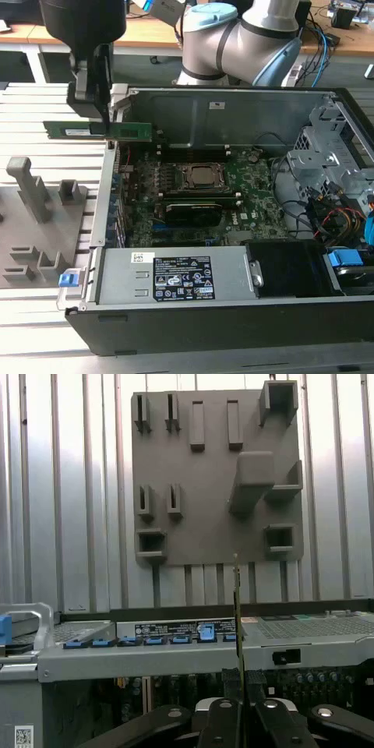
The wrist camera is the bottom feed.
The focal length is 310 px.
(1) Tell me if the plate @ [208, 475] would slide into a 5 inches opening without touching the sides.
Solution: No.
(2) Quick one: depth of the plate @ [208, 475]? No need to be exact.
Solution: Approximately 38 centimetres.
